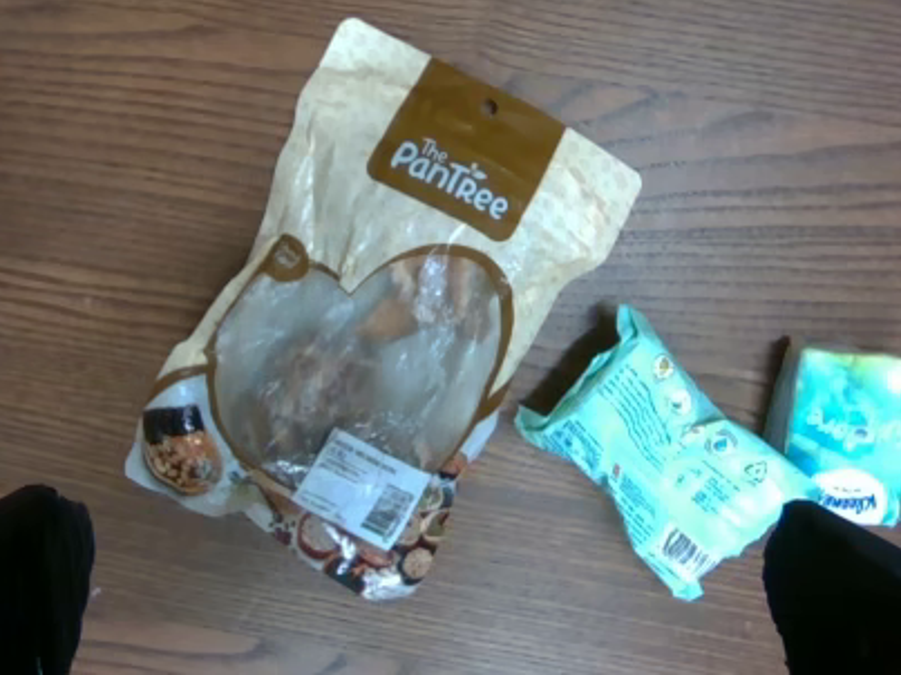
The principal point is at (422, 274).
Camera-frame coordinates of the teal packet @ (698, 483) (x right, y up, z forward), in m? (0.119, -0.090, 0.310)
